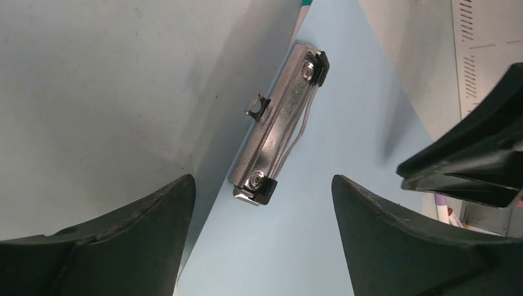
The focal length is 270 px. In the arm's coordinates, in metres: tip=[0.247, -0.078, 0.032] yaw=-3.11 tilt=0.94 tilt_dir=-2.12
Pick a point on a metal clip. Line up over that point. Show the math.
Metal clip: pixel (264, 156)
Spot straight below the gripper: (255, 179)
Gap right in the picture ≈ 0.006 m
Gap up in the picture ≈ 0.013 m
Picture right, in the arm's axes = (cos(yaw), sin(yaw)) = (cos(-3.11), sin(-3.11)) = (-1.000, -0.032)
Picture up, in the arm's axes = (-sin(yaw), cos(yaw)) = (0.032, -1.000)
Move = gap right × picture right + gap up × picture up = 0.006 × (-1.000, -0.032) + 0.013 × (0.032, -1.000) = (-0.006, -0.013) m
New position = tip + move = (0.247, -0.078) + (-0.006, -0.013) = (0.241, -0.091) m
Length of the move = √((-0.006)² + (-0.013)²) = 0.014 m
Lined up before moving (within 0.02 m)? 0.014 < 0.02, so yes
